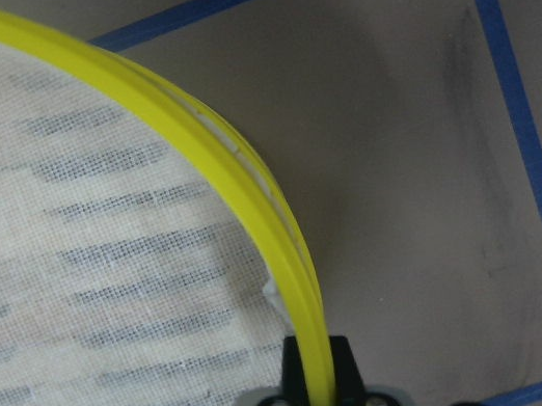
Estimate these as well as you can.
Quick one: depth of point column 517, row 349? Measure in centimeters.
24 cm or so.
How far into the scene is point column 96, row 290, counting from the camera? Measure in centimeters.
15 cm.
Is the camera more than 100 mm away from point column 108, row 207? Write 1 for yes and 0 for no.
1
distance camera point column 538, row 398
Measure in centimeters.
25 cm from the camera.
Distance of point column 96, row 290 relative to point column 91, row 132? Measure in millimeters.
About 50 mm apart.
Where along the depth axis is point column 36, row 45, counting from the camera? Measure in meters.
Roughly 0.11 m.
